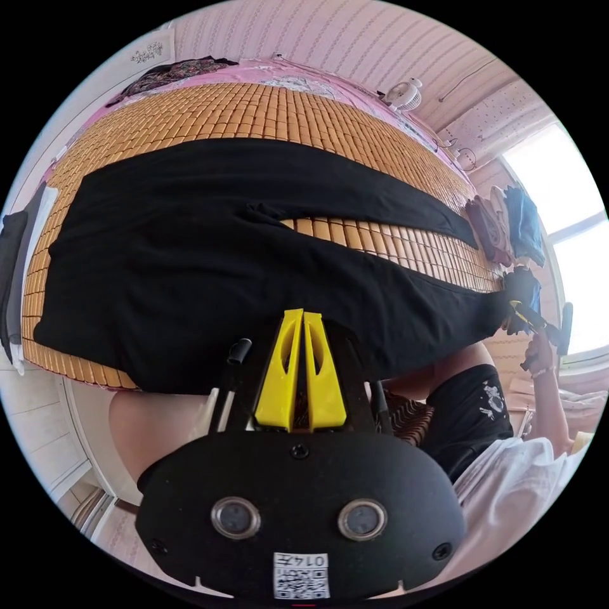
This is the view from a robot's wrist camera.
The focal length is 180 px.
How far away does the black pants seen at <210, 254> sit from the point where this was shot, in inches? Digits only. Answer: 7
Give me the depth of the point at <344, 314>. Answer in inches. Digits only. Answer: 8
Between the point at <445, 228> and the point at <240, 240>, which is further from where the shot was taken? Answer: point at <445, 228>
